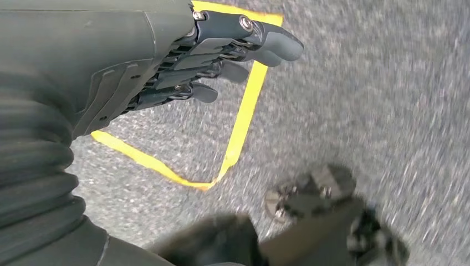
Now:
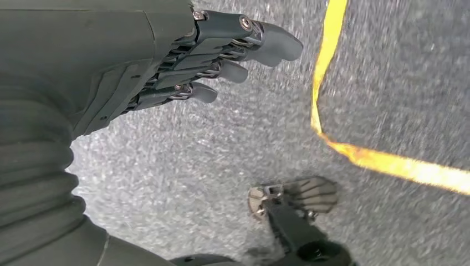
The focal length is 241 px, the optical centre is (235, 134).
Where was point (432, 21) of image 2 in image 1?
out of view
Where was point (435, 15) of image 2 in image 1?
out of view
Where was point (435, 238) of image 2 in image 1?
out of view
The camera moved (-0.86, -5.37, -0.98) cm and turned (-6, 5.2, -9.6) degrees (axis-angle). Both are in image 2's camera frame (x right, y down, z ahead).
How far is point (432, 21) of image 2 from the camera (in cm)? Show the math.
Same point in image 1: out of view, so can't triangulate
Depth: about 47.3 cm
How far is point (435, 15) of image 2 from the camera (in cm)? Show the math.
Same point in image 1: out of view, so can't triangulate
Depth: about 47.1 cm
